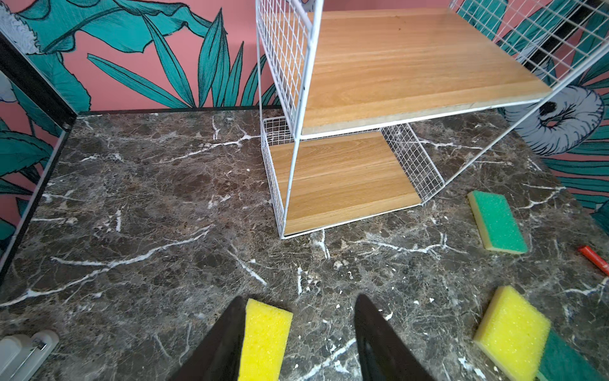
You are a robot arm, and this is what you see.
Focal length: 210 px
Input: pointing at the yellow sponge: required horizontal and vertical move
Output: The move is 1.7 in left and 8.7 in down.
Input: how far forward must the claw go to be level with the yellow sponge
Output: Around 4.2 in to go.
